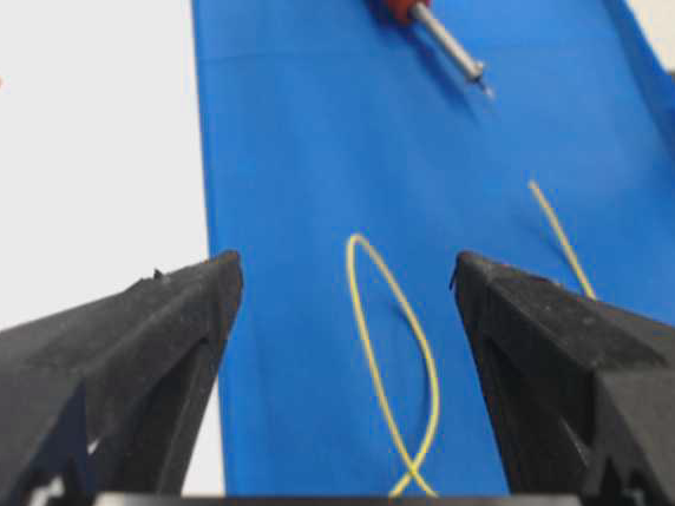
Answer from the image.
Input: Who is nearer to the camera, the surface at (339, 47) or the surface at (584, 328)?
Output: the surface at (584, 328)
Input: Not the pixel distance, the real one: how far is the surface at (313, 237) from the surface at (339, 47)?
Output: approximately 161 millimetres
Input: Quick one: depth of the surface at (404, 402)?
Output: approximately 345 millimetres
Input: I need to know: is the surface at (143, 211) over 250 millimetres from the camera?
Output: yes
